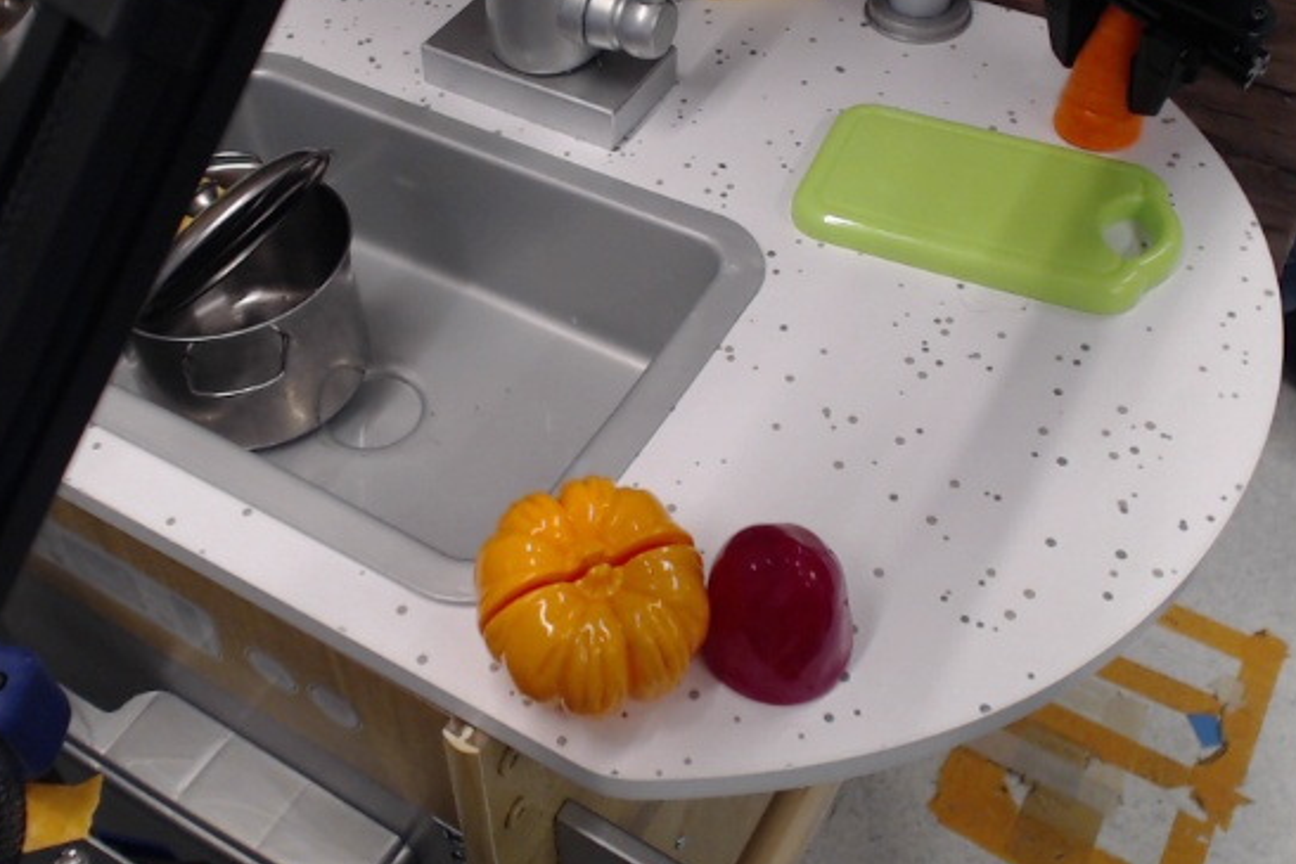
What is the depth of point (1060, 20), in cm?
52.8
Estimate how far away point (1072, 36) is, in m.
0.54
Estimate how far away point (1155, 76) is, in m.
0.50
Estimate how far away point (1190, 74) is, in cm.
52.3
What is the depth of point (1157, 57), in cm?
49.4
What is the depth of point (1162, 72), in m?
0.50
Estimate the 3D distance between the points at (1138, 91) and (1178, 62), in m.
0.02
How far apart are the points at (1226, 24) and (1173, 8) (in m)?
0.02
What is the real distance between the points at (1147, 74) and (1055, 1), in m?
0.04
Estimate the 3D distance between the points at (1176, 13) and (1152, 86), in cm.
3.0
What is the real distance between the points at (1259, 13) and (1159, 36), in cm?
3.2
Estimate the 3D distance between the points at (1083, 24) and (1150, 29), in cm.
4.7
